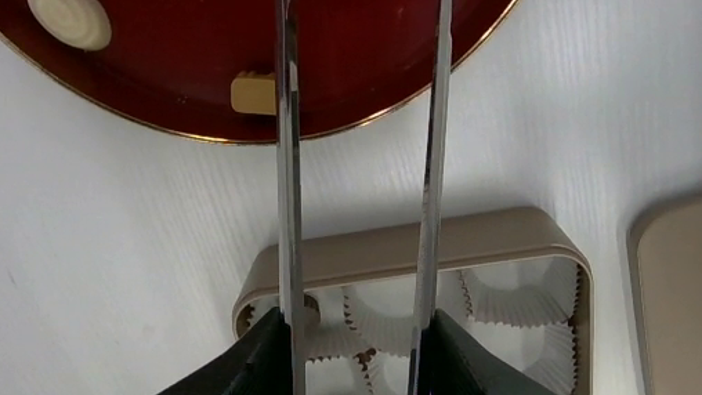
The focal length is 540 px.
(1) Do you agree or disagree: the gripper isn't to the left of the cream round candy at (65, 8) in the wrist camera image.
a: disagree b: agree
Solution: b: agree
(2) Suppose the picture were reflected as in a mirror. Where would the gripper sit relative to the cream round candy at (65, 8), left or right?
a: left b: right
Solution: a: left
